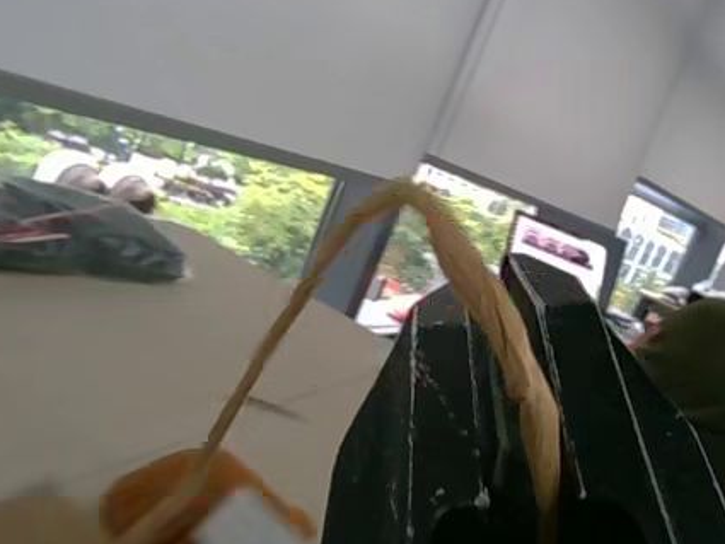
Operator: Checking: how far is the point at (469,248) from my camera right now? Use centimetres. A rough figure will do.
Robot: Roughly 7 centimetres.
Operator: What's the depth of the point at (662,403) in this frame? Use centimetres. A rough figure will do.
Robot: Close to 6 centimetres.
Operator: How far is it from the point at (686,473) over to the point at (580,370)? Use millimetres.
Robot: Just about 14 millimetres.
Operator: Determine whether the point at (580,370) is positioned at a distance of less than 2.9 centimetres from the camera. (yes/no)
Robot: No.
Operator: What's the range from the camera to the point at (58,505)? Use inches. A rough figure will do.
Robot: 11 inches, roughly.
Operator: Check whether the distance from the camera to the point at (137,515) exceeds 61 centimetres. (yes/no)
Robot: No.
